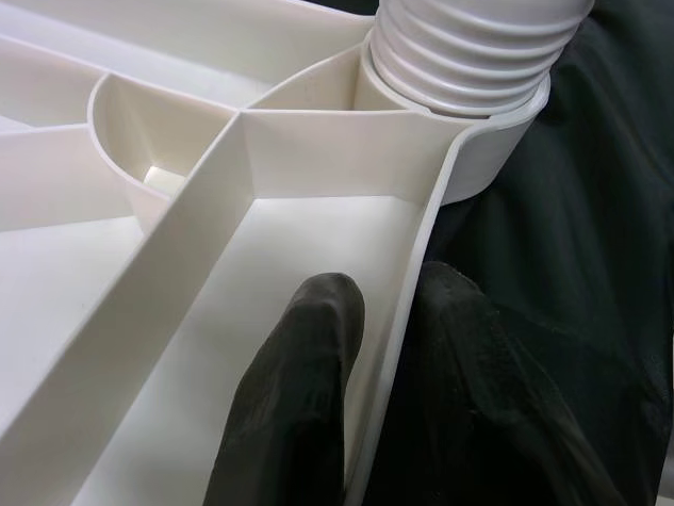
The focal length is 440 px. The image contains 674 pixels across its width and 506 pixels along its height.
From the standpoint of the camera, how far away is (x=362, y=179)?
151 mm

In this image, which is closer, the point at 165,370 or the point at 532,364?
the point at 532,364

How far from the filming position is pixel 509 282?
0.15 m

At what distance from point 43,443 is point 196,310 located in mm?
53

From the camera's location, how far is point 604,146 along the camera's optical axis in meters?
0.18

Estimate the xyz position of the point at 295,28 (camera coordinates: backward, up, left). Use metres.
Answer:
(-0.172, 0.089, 0.016)

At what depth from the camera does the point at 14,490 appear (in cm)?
8.4

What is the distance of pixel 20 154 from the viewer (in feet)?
0.41

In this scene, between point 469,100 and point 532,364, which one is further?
point 469,100

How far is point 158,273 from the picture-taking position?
0.367 ft

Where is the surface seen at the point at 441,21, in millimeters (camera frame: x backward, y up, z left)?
(-106, 57, -26)

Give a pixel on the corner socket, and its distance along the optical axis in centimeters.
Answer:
(497, 147), 13.5 centimeters

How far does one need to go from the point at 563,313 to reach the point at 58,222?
0.564 ft

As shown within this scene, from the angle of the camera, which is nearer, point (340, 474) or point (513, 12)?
point (340, 474)

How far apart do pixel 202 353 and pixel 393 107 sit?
0.09 metres

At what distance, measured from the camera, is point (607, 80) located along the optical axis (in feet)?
0.69

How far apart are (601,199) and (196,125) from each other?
0.509 ft

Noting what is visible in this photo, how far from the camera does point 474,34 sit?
4.15 inches
